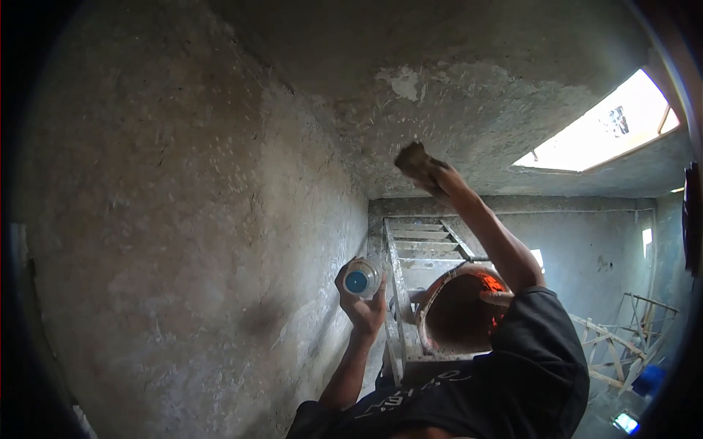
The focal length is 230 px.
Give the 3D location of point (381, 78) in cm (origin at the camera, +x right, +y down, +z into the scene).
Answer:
(6.5, -35.4, 48.5)

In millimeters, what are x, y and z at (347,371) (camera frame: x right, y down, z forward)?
(-15, 293, 361)

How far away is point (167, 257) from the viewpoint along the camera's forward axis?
20.1 cm

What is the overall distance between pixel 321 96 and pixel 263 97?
21.6 centimetres

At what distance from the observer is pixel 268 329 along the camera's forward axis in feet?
1.436

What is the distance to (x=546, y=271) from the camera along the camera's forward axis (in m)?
1.820

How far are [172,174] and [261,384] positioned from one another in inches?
17.95

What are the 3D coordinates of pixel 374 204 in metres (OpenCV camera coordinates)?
(0.190, -0.143, 2.234)

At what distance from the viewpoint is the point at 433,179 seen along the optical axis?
429mm

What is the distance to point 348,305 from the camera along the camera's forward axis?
0.365 meters

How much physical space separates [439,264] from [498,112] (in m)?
0.713

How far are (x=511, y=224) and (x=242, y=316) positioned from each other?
98.25 inches

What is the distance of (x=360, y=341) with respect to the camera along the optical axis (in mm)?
365

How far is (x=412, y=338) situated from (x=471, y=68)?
65.3 centimetres

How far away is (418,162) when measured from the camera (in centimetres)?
44.4

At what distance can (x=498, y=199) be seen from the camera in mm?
1971

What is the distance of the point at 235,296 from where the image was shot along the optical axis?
338 millimetres
